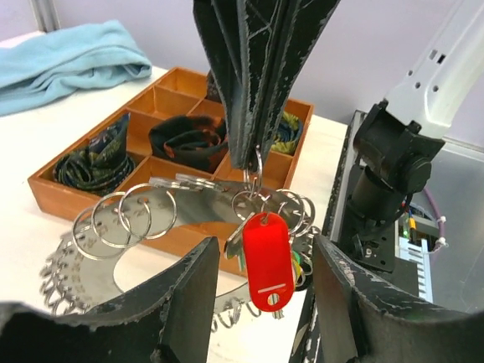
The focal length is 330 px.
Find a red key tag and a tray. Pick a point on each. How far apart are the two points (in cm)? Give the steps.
Red key tag: pixel (265, 232), depth ~ 14.4 cm
Tray: pixel (177, 92), depth ~ 51.6 cm
Offset in the image plane ~ 23.4 cm
Depth offset = 51.6 - 14.4 = 37.2 cm
Straight-line distance = sqrt(offset in the image plane**2 + depth offset**2) = sqrt(23.4**2 + 37.2**2) = 43.9 cm
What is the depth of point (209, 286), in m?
0.122
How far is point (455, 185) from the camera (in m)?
0.547
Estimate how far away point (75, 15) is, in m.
0.719
